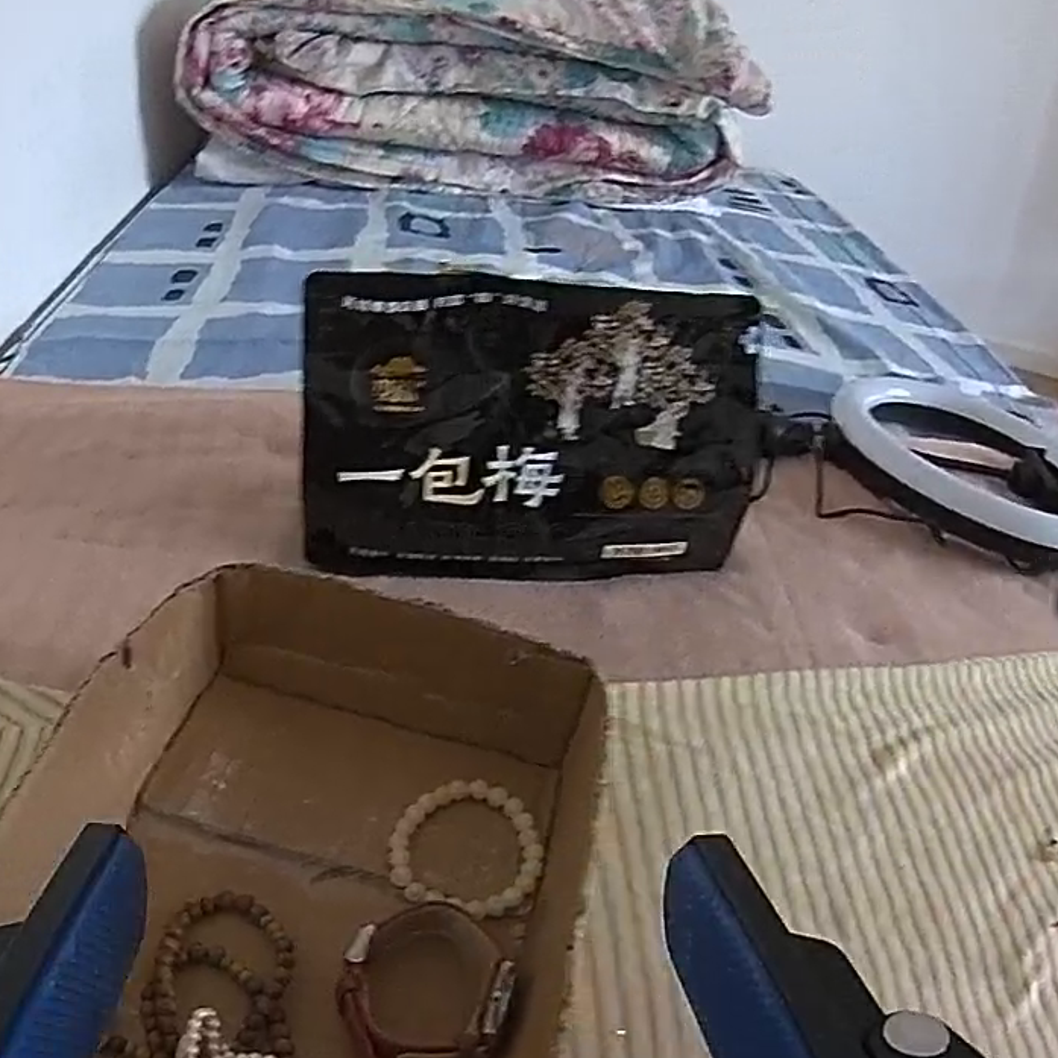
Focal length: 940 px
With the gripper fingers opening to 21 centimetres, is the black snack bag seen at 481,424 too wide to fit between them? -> no
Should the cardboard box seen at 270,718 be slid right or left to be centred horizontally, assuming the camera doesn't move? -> right
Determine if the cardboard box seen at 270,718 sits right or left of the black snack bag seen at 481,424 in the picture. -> left
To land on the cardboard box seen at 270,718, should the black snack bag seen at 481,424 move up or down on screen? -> down
